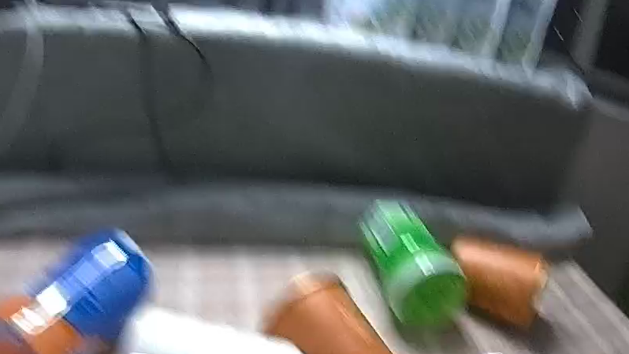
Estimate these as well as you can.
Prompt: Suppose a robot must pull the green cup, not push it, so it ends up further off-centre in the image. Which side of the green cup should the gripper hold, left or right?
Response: Right.

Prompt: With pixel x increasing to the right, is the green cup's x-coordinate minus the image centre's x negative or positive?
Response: Positive.

